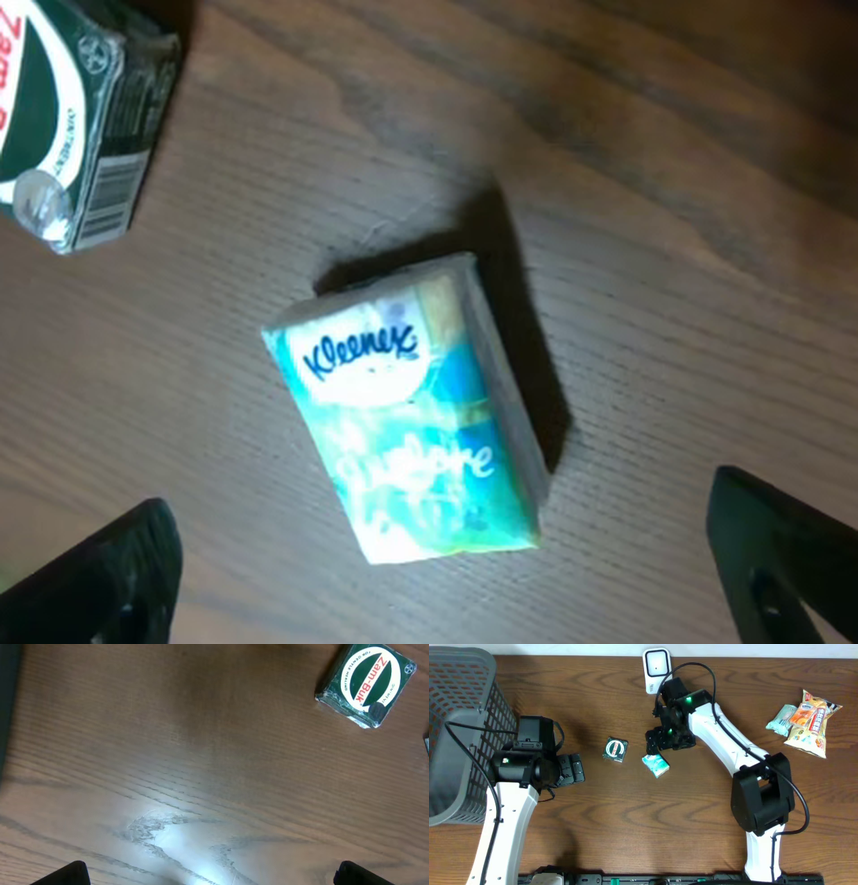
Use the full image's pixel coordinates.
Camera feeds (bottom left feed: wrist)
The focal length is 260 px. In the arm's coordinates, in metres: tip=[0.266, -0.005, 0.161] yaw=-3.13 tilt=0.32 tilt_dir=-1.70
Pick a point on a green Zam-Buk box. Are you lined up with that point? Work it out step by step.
Green Zam-Buk box: at (363, 683)
Where the gripper would land: (200, 796)
Gap right in the image ~ 0.143 m
Gap up in the image ~ 0.107 m
Image right, in the arm's axes = (cos(yaw), sin(yaw)) = (cos(-3.13), sin(-3.13)) = (-1.000, -0.012)
Image up, in the arm's axes = (-sin(yaw), cos(yaw)) = (0.012, -1.000)
Move = gap right * image right + gap up * image up = 0.143 * (-1.000, -0.012) + 0.107 * (0.012, -1.000) = (-0.142, -0.109) m
Goal = tip + move = (0.266, -0.005) + (-0.142, -0.109) = (0.124, -0.114) m
Length of the move = sqrt((-0.142)**2 + (-0.109)**2) = 0.179 m
Lined up (within 0.02 m)? 0.179 >= 0.02, so no
